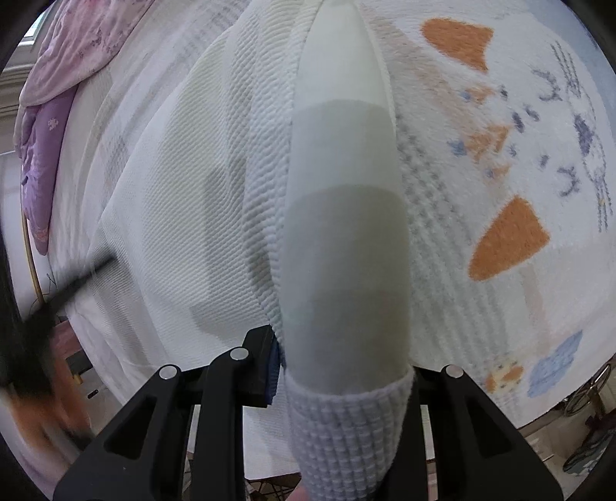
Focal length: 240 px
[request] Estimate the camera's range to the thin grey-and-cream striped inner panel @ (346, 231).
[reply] 59 mm
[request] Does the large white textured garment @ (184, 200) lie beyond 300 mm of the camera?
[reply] No
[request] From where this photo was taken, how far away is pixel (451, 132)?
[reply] 93 mm
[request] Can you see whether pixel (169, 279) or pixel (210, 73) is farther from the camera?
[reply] Pixel (169, 279)
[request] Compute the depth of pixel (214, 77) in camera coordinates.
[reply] 108 mm
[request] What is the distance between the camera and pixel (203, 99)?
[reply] 116 mm
